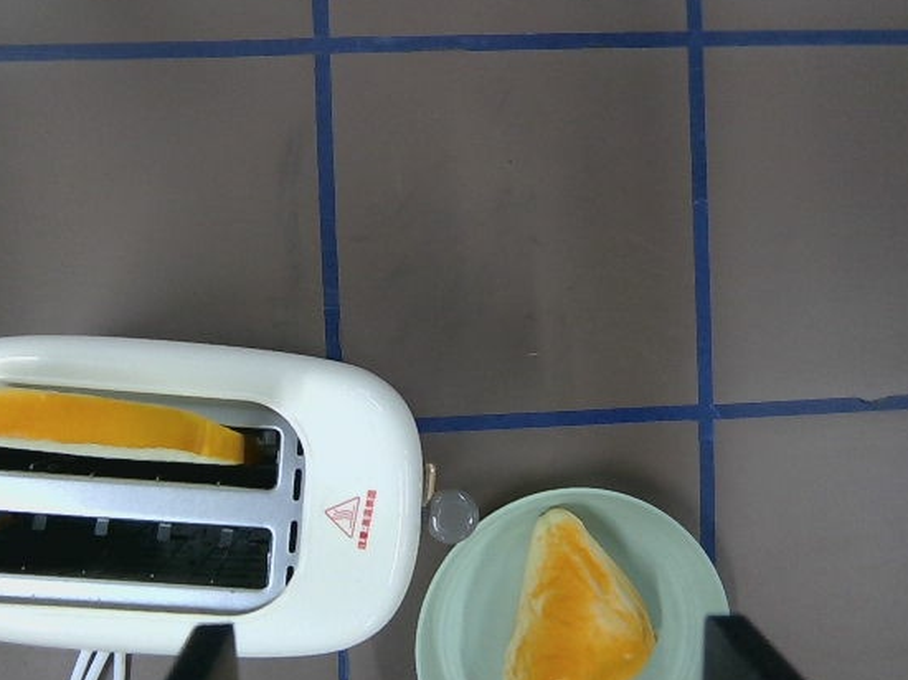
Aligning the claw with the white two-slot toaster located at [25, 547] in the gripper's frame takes 0.19 metres to the left and 0.05 metres down.
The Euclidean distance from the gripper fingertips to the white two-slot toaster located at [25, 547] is 0.27 metres.
